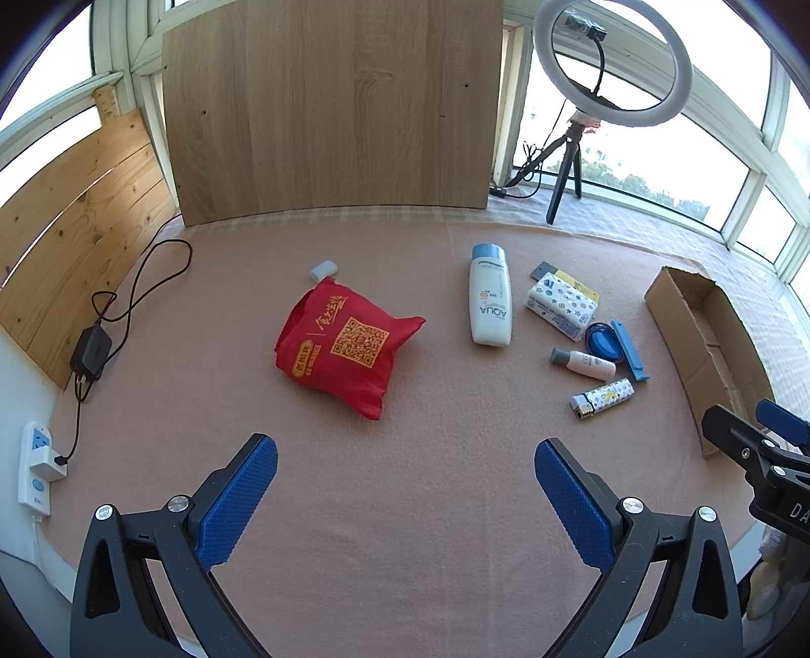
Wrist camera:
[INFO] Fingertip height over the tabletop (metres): 0.115
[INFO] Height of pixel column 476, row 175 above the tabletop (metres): 0.056
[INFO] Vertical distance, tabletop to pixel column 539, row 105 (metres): 0.177
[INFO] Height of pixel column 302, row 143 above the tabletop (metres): 0.110
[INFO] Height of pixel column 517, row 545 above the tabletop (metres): 0.000
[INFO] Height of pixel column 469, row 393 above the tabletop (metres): 0.000
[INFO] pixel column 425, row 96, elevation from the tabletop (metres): 0.178
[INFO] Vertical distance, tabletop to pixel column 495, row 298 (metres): 0.026
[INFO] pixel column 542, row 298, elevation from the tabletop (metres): 0.026
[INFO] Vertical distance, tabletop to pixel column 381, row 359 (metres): 0.036
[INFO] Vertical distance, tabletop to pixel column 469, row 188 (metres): 0.034
